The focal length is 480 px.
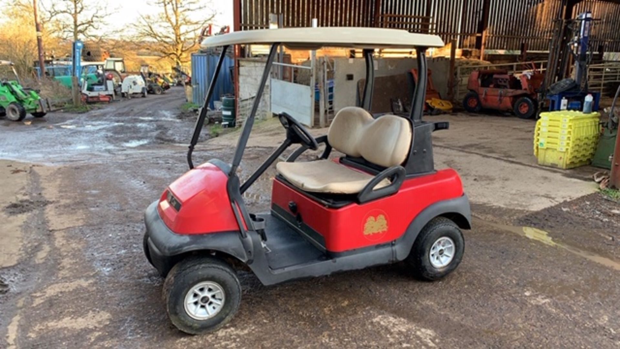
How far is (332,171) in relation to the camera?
3486mm

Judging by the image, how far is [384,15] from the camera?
14141 millimetres

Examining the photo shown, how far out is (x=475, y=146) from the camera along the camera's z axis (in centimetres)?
788

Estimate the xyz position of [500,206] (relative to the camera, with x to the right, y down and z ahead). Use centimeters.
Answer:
(196, 33, 495)

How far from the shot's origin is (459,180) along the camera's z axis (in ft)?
11.1

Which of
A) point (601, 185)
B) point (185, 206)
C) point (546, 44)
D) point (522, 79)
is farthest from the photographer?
point (546, 44)

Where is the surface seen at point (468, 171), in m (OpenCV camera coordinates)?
(2.07, -0.04, 6.28)

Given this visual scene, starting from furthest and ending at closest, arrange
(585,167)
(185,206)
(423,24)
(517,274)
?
(423,24), (585,167), (517,274), (185,206)

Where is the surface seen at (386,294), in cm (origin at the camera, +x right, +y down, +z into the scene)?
(50, 78, 314)

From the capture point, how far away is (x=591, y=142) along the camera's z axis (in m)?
6.32

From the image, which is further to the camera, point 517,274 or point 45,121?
point 45,121

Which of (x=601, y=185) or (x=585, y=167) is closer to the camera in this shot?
(x=601, y=185)

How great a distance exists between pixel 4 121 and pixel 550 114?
14.8 m

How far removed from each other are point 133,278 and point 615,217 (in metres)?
4.38

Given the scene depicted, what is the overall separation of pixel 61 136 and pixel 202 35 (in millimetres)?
8976

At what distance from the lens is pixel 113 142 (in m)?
11.1

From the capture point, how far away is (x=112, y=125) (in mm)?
14125

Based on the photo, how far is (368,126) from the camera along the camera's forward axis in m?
3.45

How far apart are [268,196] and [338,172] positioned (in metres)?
2.00

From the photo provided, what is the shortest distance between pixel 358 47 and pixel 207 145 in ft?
21.0

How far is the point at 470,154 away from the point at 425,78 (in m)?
4.40

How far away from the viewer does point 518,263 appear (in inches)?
143

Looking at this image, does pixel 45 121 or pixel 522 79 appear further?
pixel 45 121
